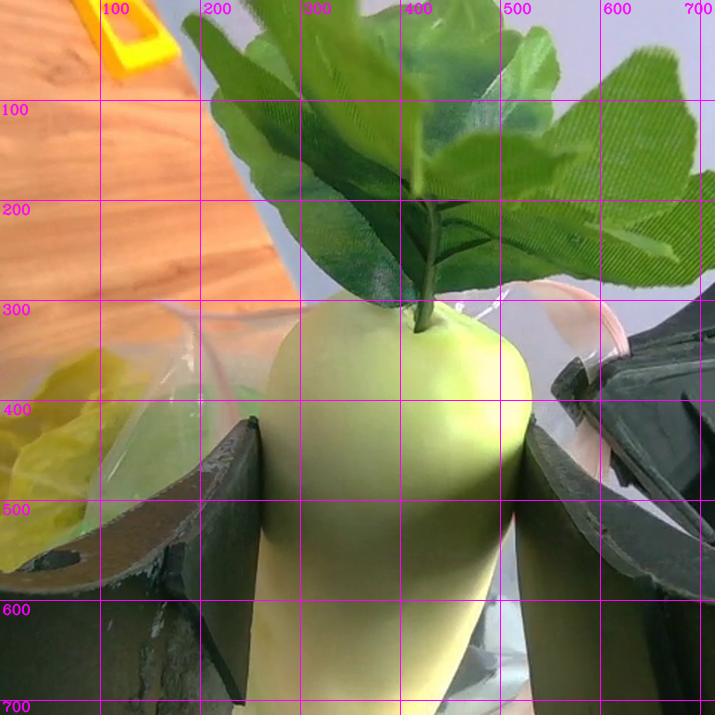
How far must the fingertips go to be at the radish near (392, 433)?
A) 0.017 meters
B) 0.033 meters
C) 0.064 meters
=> B)
